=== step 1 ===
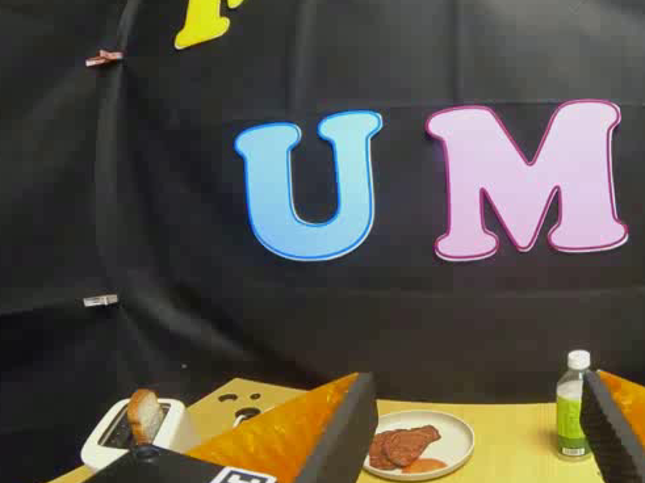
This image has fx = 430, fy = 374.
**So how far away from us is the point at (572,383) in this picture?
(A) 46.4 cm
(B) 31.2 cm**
A

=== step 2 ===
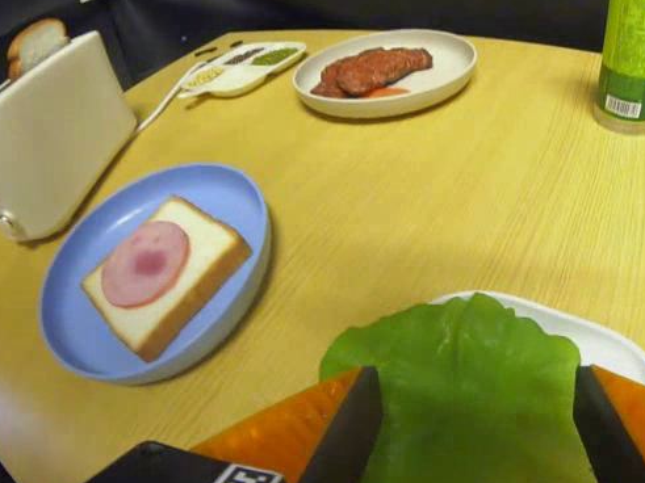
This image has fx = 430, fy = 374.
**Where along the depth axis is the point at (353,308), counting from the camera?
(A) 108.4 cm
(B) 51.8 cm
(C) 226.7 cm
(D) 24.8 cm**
D

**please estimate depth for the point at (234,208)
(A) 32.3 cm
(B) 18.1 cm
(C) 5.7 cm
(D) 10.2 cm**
A

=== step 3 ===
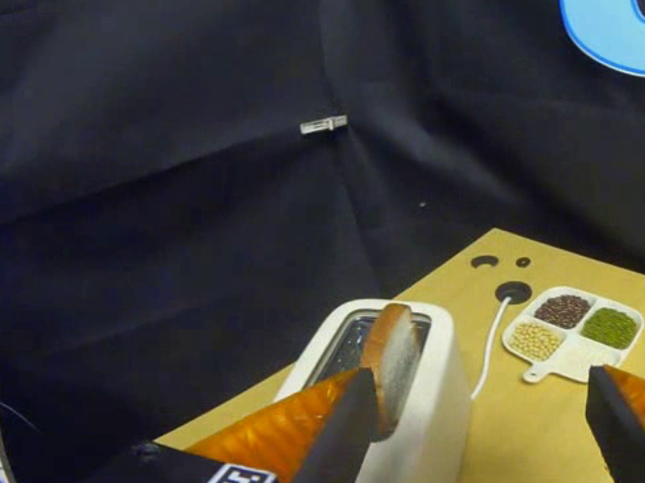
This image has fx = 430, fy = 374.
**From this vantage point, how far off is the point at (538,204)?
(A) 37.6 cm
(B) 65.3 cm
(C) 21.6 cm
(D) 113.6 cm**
B

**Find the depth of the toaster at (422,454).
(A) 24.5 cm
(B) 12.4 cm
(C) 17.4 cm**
A

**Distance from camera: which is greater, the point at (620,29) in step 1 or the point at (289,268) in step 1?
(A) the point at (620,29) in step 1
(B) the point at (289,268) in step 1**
B

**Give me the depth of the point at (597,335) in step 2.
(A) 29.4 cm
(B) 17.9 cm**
B

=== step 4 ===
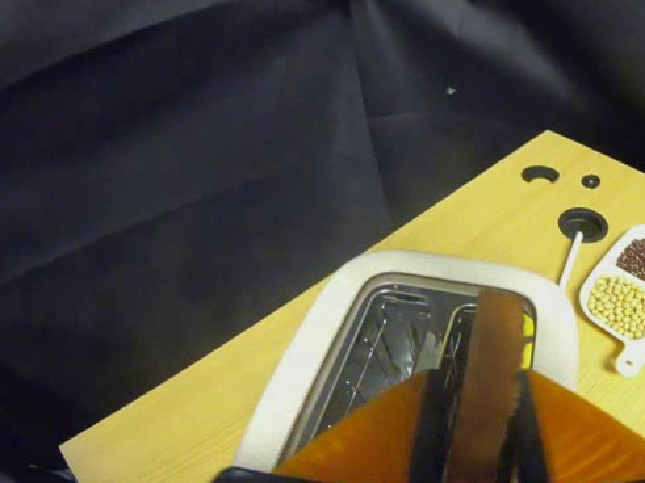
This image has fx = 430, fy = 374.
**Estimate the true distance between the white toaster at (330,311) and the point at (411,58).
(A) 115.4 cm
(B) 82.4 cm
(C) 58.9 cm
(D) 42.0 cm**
C

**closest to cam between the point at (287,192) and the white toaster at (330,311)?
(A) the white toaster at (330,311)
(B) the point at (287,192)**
A

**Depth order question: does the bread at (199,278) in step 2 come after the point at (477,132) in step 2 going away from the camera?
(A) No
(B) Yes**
A

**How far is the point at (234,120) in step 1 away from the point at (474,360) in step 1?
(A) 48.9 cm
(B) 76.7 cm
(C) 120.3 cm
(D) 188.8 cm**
B

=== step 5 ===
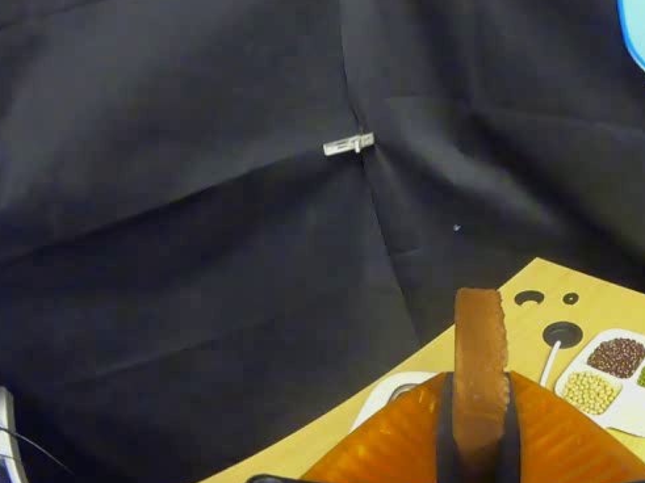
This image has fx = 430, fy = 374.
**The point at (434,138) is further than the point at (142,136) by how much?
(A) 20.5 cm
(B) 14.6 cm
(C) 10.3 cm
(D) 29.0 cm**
B

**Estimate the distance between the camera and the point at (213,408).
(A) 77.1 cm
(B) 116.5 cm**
A

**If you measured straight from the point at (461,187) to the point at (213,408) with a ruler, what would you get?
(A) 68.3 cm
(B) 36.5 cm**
A

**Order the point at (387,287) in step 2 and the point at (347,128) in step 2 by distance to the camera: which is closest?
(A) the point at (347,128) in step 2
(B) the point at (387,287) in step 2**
B

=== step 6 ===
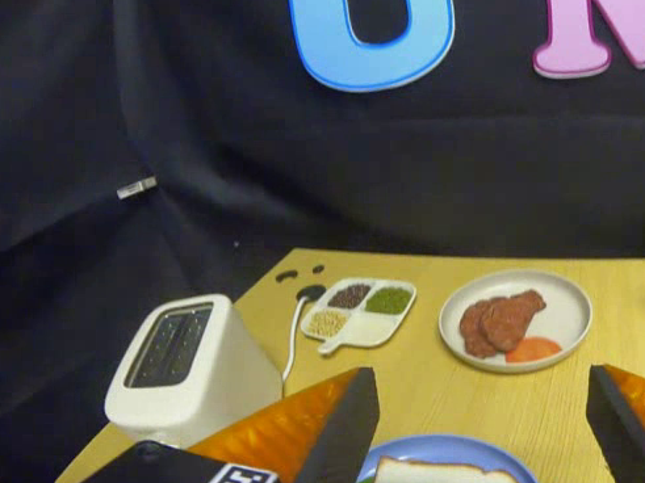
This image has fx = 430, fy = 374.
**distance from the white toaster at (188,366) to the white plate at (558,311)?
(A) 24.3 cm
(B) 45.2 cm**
B

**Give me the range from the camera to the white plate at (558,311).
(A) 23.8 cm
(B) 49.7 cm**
B

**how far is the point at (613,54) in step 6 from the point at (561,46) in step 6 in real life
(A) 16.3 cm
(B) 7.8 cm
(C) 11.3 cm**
B

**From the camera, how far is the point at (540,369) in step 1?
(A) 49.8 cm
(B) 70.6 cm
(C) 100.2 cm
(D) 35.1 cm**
B

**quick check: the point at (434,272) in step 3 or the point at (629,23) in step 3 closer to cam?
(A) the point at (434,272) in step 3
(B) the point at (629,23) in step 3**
B

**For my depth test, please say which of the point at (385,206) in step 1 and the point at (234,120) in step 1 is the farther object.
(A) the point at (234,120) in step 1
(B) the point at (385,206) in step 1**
A

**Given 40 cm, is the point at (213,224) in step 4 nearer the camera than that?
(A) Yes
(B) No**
B

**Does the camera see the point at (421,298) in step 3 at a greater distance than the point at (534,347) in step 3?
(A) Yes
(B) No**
A

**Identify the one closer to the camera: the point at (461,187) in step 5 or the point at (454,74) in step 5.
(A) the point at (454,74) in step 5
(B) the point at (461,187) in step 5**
A

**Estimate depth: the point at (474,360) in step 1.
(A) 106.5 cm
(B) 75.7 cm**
B

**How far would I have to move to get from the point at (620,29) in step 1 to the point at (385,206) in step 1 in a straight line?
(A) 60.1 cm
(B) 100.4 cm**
A

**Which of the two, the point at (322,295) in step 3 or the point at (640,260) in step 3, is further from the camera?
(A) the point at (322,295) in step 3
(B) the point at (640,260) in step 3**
A

